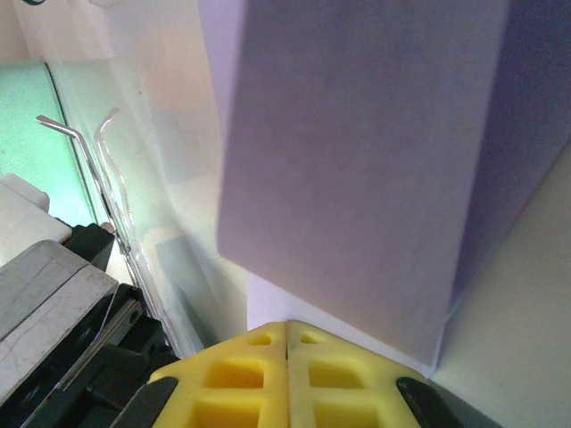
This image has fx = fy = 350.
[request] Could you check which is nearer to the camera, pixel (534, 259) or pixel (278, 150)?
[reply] Pixel (534, 259).
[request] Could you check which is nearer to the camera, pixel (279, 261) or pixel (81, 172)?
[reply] Pixel (279, 261).
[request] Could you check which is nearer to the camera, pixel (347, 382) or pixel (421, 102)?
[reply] Pixel (421, 102).
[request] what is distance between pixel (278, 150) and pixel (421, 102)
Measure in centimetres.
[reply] ~3.7 cm.
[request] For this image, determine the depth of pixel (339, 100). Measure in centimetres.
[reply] ~6.3 cm.
